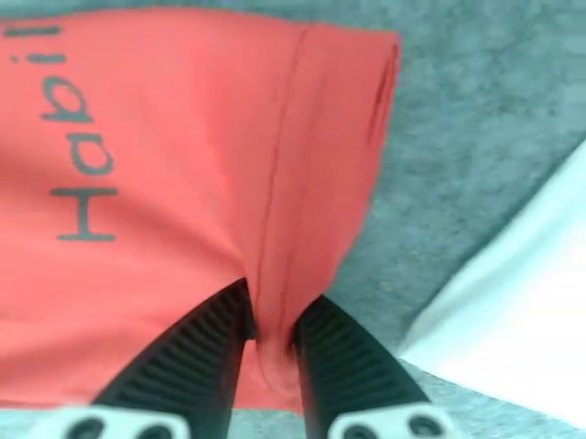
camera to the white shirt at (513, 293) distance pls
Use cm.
roughly 14.9 centimetres

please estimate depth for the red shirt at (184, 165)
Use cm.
roughly 12.3 centimetres

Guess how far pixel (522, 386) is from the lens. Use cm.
roughly 16.8 centimetres

